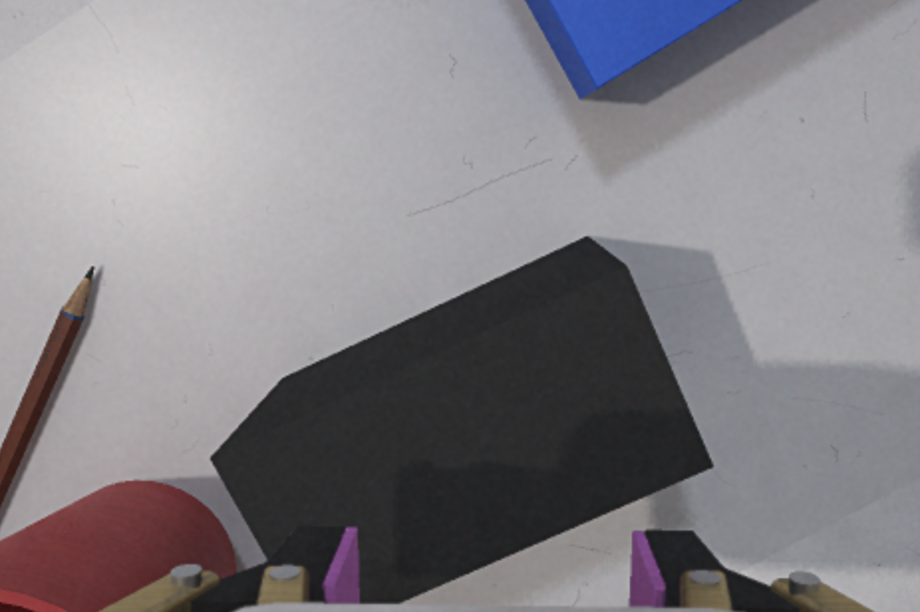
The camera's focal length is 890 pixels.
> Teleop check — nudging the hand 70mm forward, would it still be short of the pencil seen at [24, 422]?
Yep.
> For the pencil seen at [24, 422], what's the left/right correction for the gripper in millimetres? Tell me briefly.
I'd say 143mm to the left.
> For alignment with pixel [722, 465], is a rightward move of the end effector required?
Yep.
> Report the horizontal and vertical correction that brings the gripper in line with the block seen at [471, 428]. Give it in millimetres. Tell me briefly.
5mm to the left and 16mm up.
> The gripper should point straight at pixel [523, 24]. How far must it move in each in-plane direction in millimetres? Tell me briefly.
Just 8mm to the right and 113mm up.
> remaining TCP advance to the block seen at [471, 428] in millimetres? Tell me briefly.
It's 42mm.
